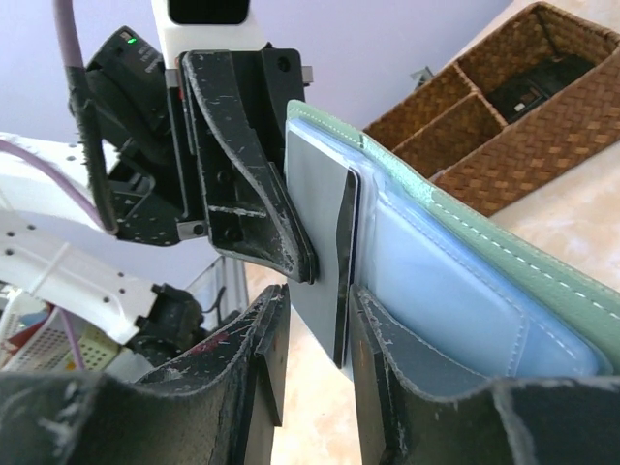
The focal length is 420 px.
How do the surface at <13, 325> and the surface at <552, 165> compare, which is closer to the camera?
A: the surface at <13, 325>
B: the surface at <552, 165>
B: the surface at <552, 165>
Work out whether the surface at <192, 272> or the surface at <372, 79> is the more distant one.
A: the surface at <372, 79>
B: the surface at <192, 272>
B: the surface at <192, 272>
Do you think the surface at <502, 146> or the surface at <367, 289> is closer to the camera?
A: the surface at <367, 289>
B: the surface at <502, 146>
A: the surface at <367, 289>
